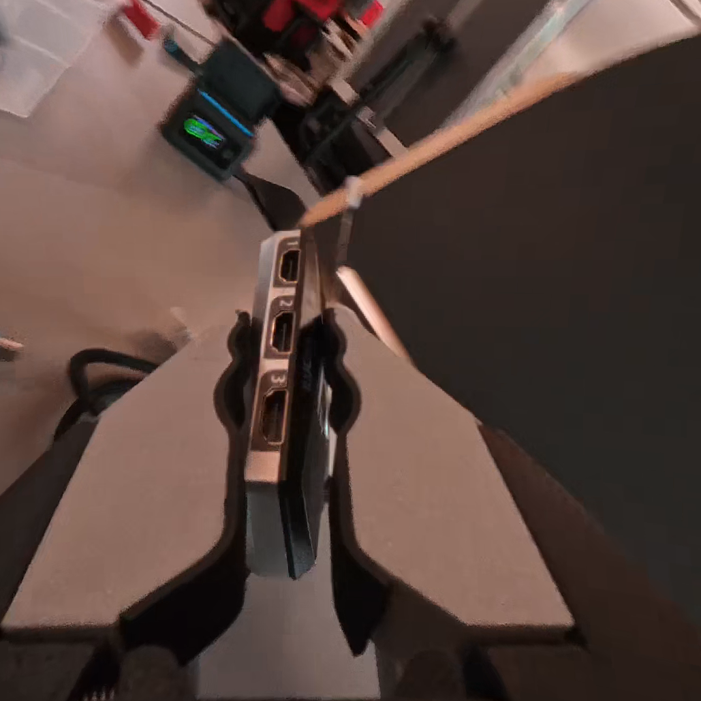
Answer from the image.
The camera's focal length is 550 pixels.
How far off is the silver HDMI switch located at <272, 422> from the surface at <585, 219> (centimetres)?
Answer: 27.7
I need to know: is the surface at <306, 206> nearer the camera than the surface at <364, 357> is? Reply YES or NO.
Answer: NO.
Depth to the silver HDMI switch located at <272, 422>, please. (Unit: centimetres)
Answer: 12.1
